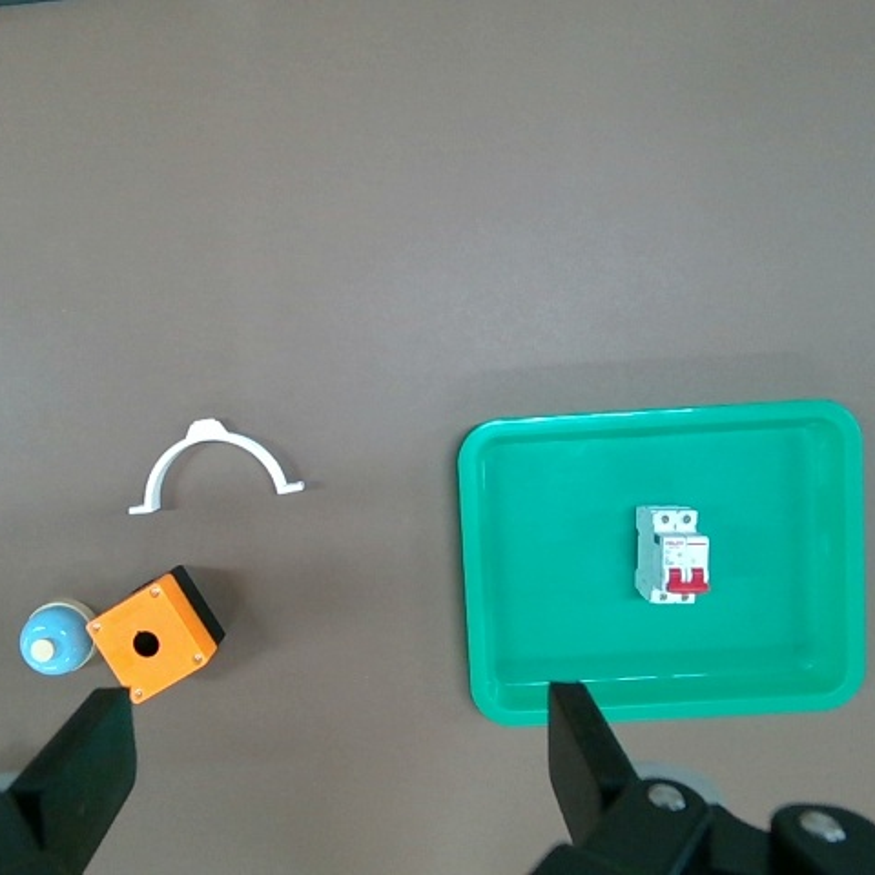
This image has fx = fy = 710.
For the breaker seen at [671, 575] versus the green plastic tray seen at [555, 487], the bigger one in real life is the green plastic tray.
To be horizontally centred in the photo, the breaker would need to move left.
